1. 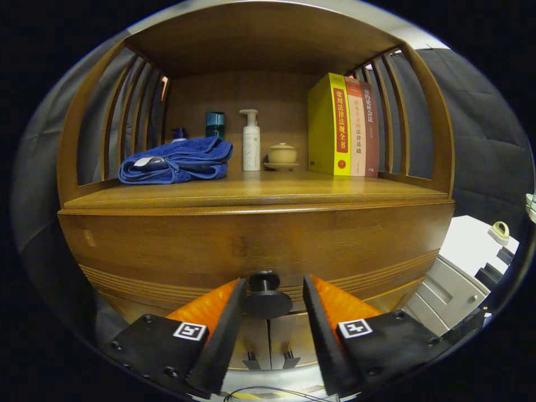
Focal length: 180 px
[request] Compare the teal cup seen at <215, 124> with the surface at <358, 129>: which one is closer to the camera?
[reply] the surface at <358, 129>
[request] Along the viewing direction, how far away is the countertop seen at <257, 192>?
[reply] around 0.156 m
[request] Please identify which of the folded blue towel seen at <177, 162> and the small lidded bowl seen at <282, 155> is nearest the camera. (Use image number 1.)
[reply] the folded blue towel
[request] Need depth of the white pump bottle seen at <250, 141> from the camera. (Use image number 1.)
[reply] around 0.436 m
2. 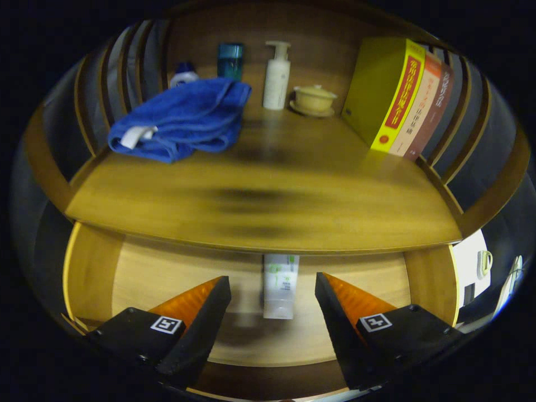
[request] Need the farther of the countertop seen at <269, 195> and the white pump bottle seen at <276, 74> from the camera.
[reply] the white pump bottle
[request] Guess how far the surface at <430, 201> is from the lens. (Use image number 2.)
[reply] around 0.180 m
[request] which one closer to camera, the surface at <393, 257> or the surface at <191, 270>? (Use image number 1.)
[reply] the surface at <191, 270>
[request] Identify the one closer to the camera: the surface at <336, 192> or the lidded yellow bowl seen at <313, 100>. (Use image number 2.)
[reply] the surface at <336, 192>
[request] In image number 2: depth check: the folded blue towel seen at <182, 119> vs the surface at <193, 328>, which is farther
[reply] the folded blue towel seen at <182, 119>
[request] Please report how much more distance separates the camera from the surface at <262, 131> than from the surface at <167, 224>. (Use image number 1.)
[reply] around 0.339 m
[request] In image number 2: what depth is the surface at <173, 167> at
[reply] around 0.181 m
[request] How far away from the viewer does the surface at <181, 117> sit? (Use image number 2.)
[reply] around 0.166 m
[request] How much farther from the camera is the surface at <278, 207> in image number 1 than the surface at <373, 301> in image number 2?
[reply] 0.062 m
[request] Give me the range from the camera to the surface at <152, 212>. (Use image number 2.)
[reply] around 0.140 m
